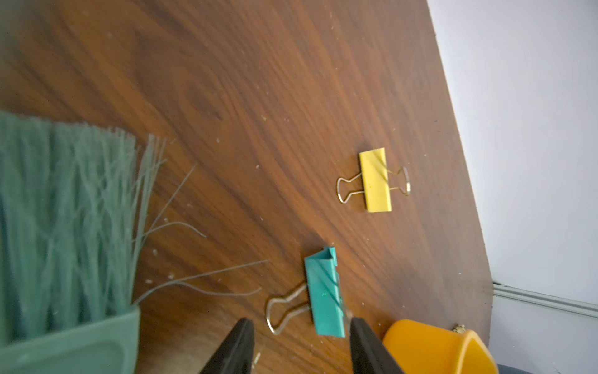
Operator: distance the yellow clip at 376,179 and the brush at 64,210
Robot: 0.19 m
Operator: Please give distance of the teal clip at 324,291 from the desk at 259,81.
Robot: 0.13 m
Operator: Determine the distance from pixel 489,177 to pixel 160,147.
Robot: 0.60 m
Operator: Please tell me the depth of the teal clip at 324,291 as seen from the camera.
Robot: 0.14 m
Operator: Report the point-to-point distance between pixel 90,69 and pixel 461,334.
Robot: 0.28 m
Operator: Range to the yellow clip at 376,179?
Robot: 0.18 m
